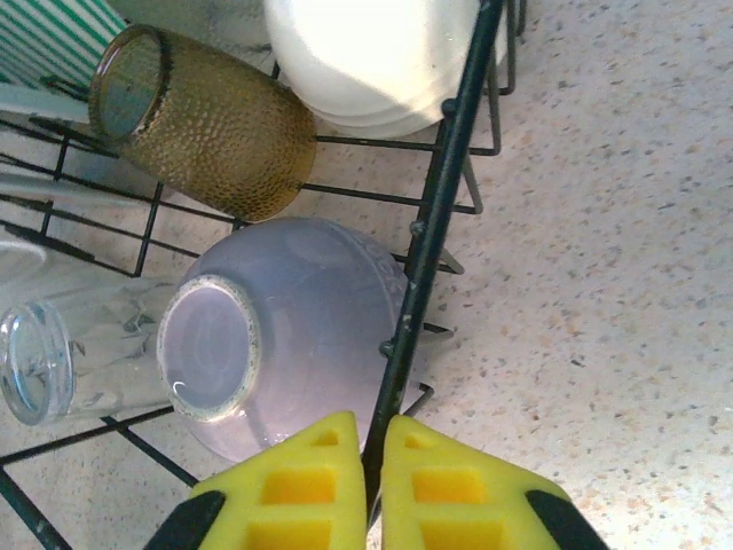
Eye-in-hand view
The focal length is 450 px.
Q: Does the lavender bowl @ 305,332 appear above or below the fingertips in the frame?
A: above
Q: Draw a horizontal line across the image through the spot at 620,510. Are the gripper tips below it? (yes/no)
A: no
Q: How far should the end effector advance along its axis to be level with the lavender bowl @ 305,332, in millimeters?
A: about 58 millimeters
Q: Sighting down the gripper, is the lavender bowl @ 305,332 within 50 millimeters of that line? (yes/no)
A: yes
